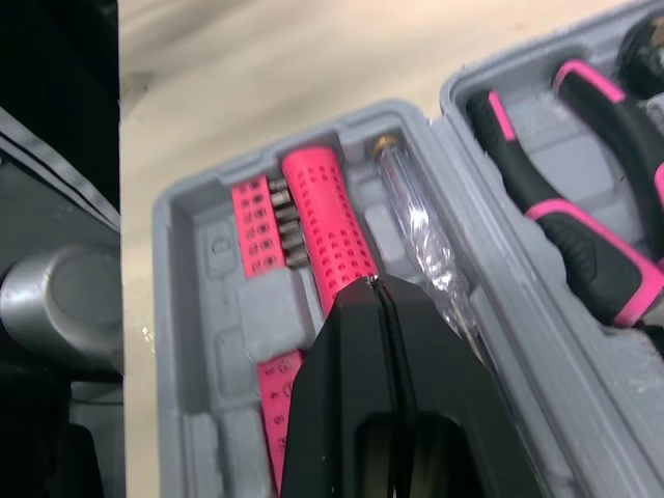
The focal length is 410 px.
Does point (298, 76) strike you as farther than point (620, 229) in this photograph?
Yes

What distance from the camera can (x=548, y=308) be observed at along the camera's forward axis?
0.123 metres

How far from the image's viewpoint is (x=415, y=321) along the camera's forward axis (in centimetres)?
7.2

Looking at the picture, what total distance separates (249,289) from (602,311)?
0.115m

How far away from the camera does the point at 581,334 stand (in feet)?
0.386

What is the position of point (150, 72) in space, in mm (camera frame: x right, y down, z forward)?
(-125, -119, 272)

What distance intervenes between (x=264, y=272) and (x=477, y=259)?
0.076m

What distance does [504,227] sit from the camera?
138mm

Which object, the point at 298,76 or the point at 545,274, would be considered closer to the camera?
the point at 545,274

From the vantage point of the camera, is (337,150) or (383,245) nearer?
(383,245)

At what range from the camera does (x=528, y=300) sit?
0.125m

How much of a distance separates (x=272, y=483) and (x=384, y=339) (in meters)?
0.083

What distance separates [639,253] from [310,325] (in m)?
0.105

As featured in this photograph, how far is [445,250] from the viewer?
0.143m

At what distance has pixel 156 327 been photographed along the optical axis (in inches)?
6.03

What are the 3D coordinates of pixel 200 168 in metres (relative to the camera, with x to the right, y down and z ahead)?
(-0.072, -0.043, 0.215)

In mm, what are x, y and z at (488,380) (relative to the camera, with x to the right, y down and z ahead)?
(23, 20, 63)

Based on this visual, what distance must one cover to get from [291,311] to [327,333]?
0.221 ft

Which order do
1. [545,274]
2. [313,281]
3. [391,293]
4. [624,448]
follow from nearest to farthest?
[391,293], [624,448], [545,274], [313,281]

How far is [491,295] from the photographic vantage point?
12.9cm

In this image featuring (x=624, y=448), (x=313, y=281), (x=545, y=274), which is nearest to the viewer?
(x=624, y=448)

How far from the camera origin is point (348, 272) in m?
0.141

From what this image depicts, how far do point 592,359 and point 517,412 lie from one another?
0.085 ft
